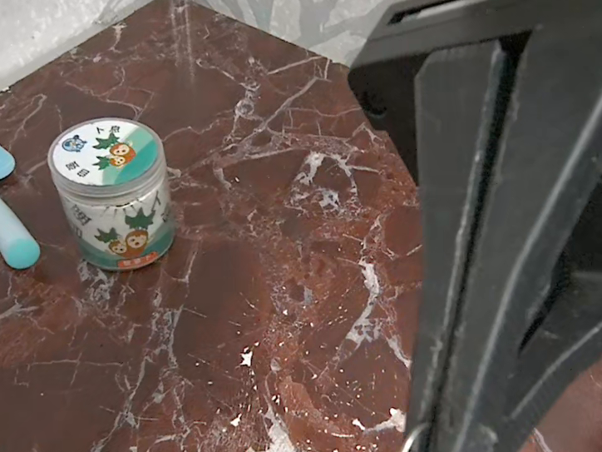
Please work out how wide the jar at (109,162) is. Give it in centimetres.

Maybe 7.9cm.

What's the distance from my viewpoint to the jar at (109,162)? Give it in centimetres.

Somewhere near 42.9cm.

